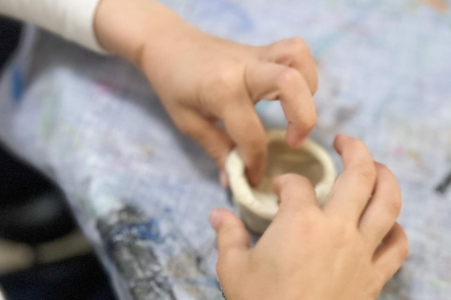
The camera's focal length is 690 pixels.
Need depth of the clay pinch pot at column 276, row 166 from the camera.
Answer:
34 centimeters
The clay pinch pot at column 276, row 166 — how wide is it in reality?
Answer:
5 centimeters
